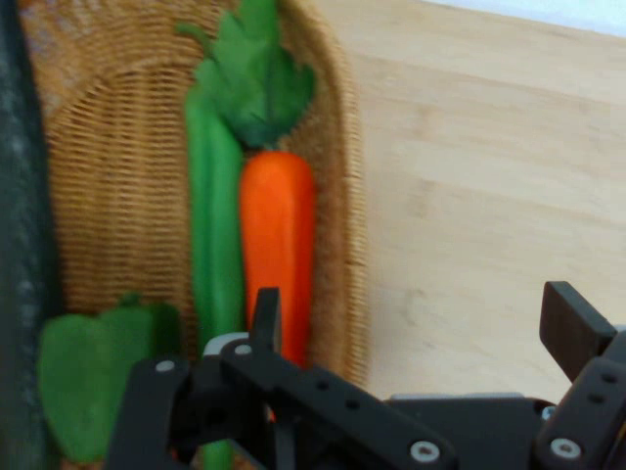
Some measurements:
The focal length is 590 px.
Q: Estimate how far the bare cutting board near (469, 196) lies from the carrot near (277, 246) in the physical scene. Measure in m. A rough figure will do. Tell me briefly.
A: approx 0.12 m
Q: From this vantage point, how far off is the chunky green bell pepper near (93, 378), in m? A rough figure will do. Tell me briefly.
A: Estimated at 0.29 m.
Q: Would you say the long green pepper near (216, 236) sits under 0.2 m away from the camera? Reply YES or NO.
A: NO
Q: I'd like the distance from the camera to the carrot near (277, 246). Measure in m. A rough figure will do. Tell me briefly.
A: 0.32 m or so.
